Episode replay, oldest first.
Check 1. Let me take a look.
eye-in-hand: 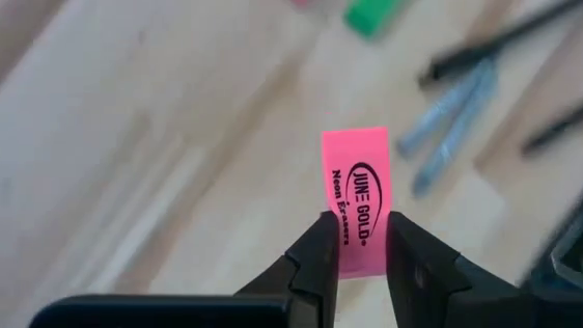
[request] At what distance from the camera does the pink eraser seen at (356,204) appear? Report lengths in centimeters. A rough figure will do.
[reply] 10 cm
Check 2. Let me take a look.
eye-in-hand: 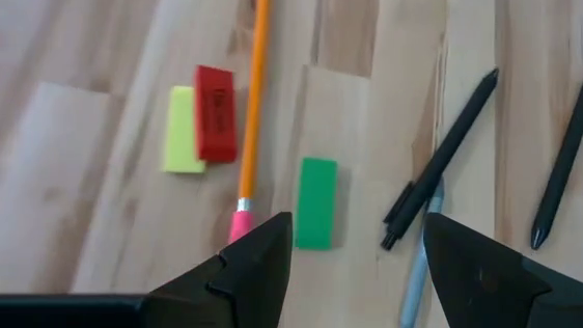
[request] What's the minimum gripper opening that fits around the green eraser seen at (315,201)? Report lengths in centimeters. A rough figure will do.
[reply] 2 cm
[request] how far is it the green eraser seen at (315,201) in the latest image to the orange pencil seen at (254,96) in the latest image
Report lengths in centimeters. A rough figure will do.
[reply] 7 cm
